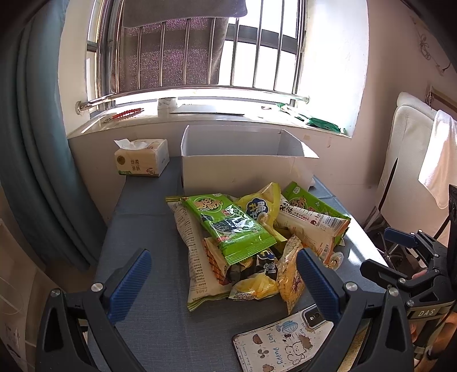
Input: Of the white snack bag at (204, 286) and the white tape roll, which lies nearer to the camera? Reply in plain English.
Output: Looking at the white snack bag at (204, 286) and the white tape roll, what sits nearer the lens is the white snack bag.
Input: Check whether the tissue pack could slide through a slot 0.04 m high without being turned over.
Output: No.
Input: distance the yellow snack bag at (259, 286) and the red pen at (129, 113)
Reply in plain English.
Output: The yellow snack bag at (259, 286) and the red pen at (129, 113) are 0.789 m apart.
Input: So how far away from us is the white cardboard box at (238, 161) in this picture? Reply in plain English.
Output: The range from the camera to the white cardboard box at (238, 161) is 0.307 m.
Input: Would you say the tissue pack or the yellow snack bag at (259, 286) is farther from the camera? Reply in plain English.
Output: Of the two, the tissue pack and the yellow snack bag at (259, 286), the farther is the tissue pack.
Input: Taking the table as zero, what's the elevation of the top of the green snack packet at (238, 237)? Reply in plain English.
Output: The top of the green snack packet at (238, 237) is 0.086 m above the table.
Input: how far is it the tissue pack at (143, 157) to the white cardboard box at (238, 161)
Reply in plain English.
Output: In the real scene, the tissue pack at (143, 157) and the white cardboard box at (238, 161) are separated by 0.255 m, point to point.
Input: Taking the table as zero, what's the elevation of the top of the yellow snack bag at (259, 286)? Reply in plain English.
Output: The top of the yellow snack bag at (259, 286) is 0.050 m above the table.
